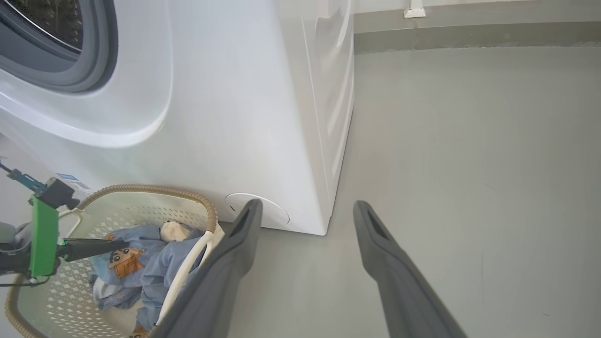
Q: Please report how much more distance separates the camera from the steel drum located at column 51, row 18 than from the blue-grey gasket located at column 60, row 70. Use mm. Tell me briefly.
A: I'd say 58 millimeters.
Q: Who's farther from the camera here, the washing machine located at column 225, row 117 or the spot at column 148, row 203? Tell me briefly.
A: The spot at column 148, row 203 is further away.
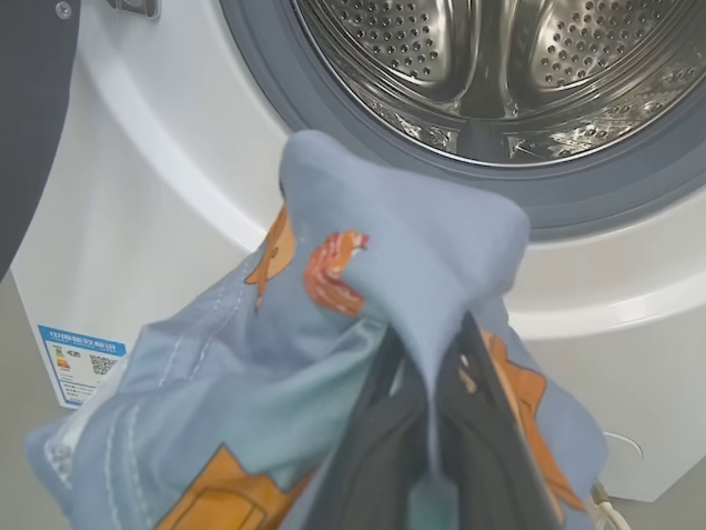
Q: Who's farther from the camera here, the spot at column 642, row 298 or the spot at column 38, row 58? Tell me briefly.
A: The spot at column 642, row 298 is further away.
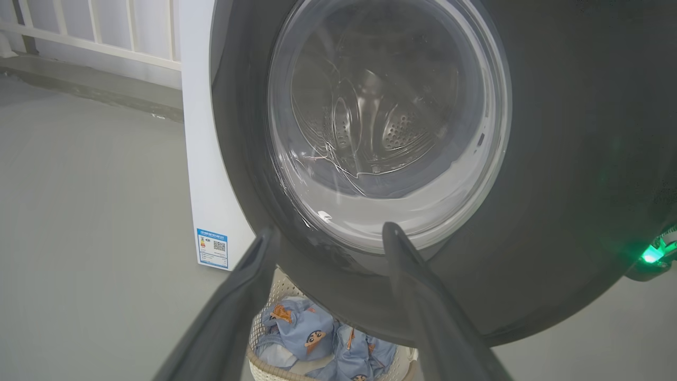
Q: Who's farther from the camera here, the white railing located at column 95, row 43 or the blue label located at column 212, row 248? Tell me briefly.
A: The white railing is further away.
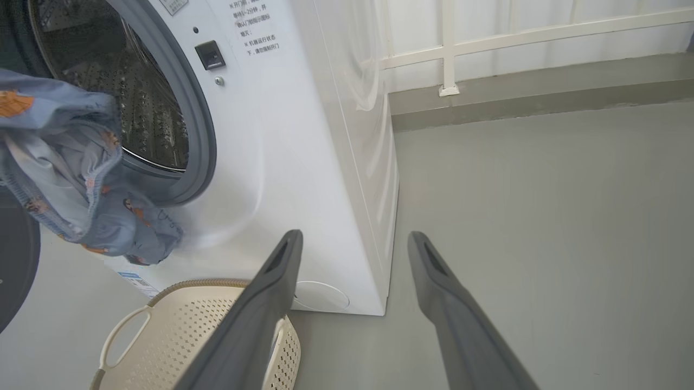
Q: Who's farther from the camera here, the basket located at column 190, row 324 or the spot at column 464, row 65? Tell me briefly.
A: The spot at column 464, row 65 is further away.
